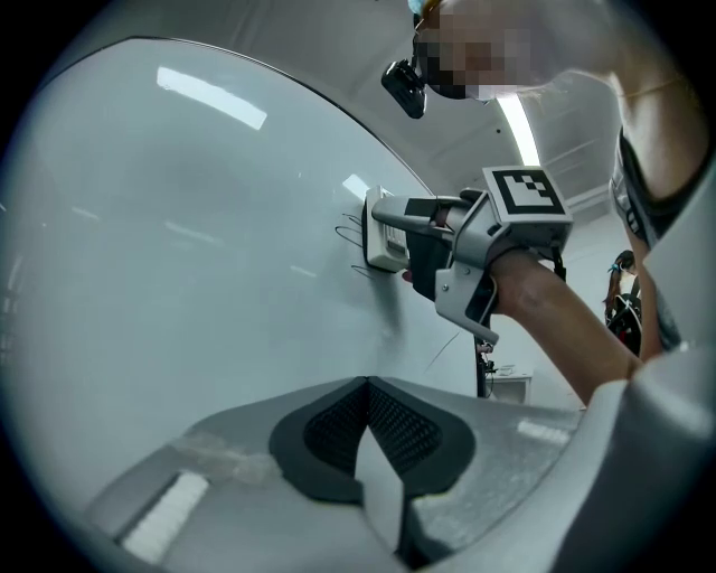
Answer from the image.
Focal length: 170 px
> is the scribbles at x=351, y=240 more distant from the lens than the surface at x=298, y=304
yes
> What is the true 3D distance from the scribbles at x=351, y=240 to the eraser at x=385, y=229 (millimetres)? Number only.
42
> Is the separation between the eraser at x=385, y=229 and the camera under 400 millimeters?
yes
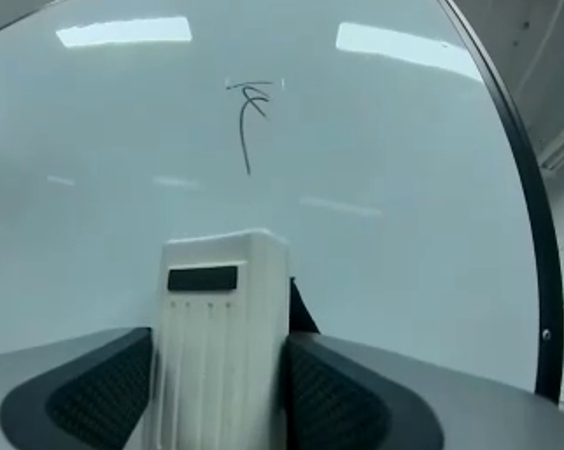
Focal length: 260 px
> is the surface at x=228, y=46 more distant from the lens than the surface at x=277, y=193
yes
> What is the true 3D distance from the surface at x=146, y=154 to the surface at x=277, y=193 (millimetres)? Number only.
96
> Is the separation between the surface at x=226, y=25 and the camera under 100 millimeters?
no
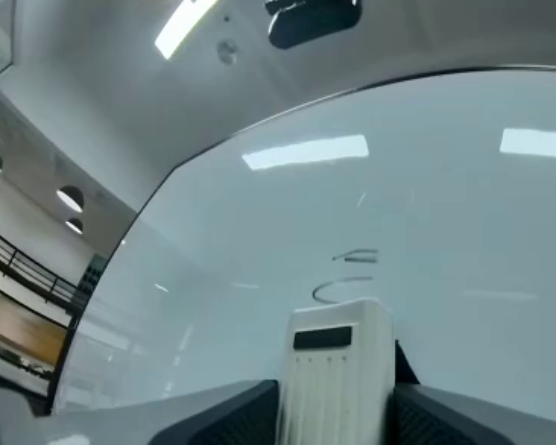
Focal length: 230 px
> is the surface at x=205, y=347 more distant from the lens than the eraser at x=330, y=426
yes
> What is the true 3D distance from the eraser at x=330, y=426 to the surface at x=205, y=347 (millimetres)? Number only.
150
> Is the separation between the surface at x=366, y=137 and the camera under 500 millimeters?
yes
